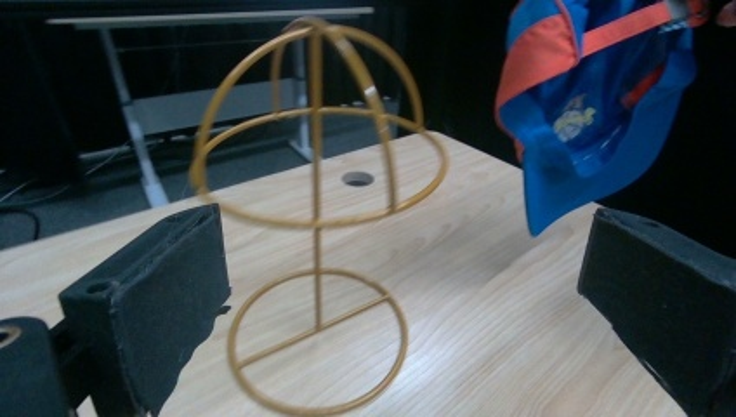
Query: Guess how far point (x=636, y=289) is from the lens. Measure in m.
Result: 0.08
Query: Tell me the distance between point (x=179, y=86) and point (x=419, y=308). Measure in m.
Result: 1.85
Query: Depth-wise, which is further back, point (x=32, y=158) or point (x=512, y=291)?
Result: point (x=32, y=158)
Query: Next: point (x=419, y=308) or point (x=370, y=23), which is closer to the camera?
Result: point (x=419, y=308)
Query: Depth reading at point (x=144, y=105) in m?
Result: 1.53
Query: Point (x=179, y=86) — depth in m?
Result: 1.80
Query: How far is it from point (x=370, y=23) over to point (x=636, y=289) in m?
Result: 2.52
